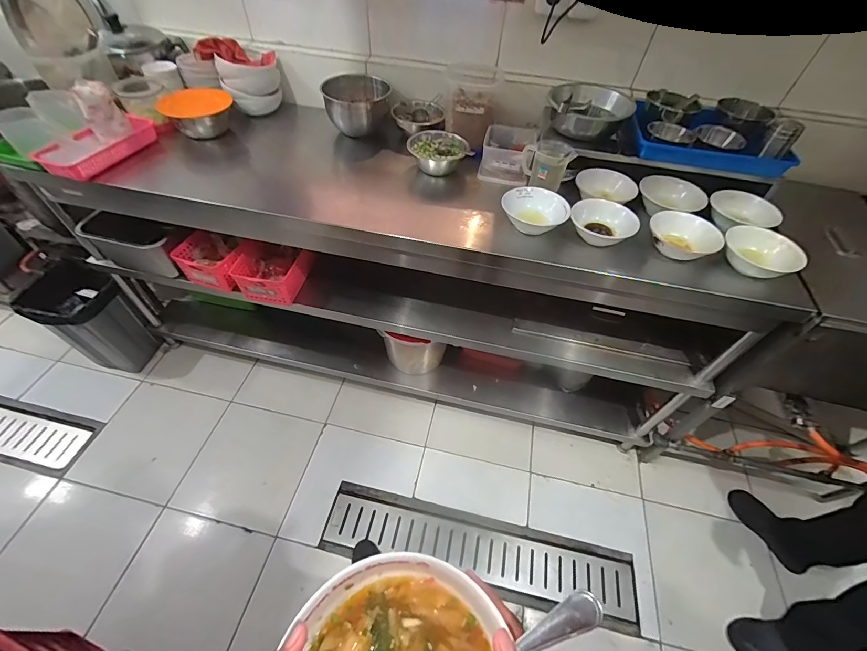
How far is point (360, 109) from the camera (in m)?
1.123
